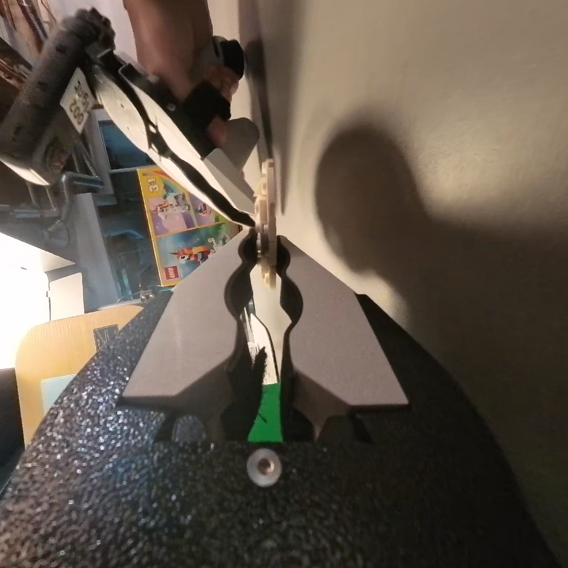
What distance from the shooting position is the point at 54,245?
388.0 cm

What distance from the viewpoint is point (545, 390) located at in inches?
2.57

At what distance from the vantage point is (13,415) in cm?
295.6

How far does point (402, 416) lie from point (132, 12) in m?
0.269

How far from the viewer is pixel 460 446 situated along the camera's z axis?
6.2cm

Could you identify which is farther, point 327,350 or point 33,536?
point 327,350

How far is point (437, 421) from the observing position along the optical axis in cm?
6.5

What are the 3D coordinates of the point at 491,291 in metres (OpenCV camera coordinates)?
(0.047, 0.001, 0.071)

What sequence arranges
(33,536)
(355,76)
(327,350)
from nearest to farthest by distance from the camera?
(33,536) → (327,350) → (355,76)

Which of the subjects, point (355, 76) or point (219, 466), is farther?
point (355, 76)

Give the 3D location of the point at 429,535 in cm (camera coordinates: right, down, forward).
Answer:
(2.1, 3.7, 4.7)

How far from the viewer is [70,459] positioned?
53mm

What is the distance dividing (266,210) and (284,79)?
0.337ft

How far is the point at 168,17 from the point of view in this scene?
175mm

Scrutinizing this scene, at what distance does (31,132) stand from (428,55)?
220 mm

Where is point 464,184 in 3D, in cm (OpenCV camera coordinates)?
(4.3, -2.4, 7.1)

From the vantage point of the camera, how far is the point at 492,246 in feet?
0.224

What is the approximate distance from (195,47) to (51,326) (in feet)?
1.412

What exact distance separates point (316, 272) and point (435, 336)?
0.136 ft

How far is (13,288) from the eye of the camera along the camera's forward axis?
0.510 m

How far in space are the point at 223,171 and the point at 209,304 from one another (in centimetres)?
14.0

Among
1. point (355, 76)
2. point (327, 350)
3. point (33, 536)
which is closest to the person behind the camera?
point (33, 536)
